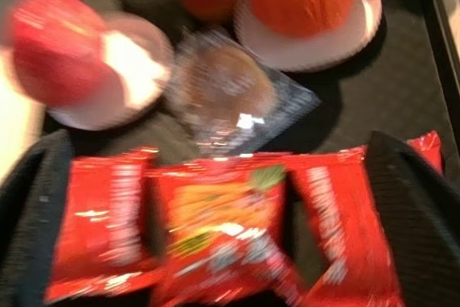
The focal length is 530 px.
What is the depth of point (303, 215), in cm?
32.8
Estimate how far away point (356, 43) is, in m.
0.363
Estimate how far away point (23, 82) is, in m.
0.398
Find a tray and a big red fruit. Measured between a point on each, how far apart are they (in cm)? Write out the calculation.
Tray: pixel (395, 90), depth ≈ 35.1 cm
Big red fruit: pixel (51, 26), depth ≈ 38.2 cm
Difference in the image plane ≈ 24.1 cm
Depth difference = 38.2 - 35.1 = 3.1 cm
Distance = sqrt(difference in the image plane^2 + depth difference^2) = sqrt(24.1^2 + 3.1^2) = 24.3 cm
